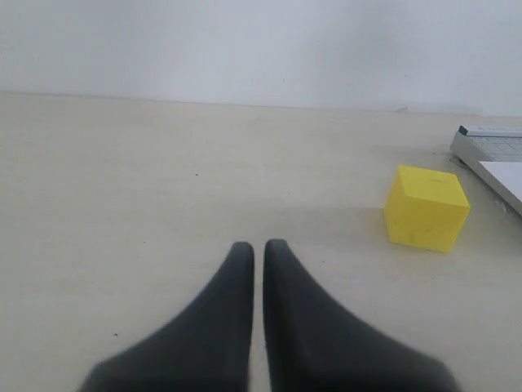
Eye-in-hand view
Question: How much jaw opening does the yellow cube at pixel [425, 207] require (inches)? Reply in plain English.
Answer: The breadth of the yellow cube at pixel [425, 207] is about 3.3 inches.

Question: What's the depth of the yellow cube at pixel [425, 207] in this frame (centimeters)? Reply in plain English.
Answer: The camera is separated from the yellow cube at pixel [425, 207] by 38.9 centimeters.

